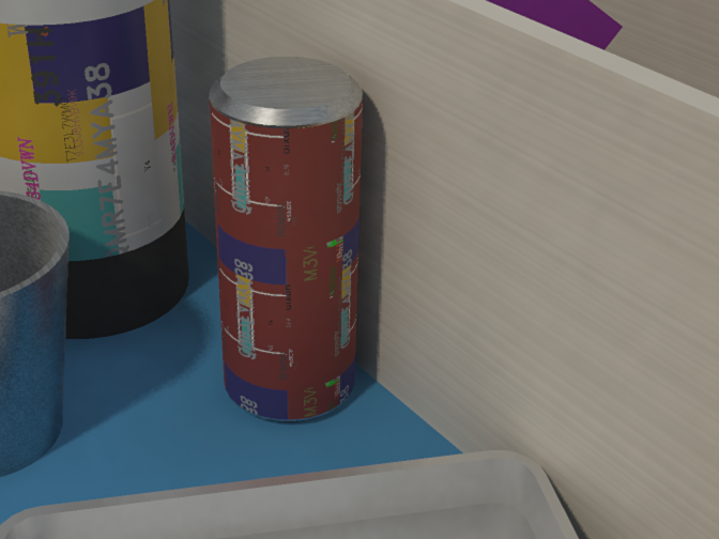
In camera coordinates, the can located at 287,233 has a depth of 15.4 inches.
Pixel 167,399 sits 17.8 inches from the camera.
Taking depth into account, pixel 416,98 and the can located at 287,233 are 2.5 inches apart.
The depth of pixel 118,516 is 14.6 inches.
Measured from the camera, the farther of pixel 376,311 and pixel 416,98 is pixel 376,311.
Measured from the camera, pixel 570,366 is 14.3 inches away.
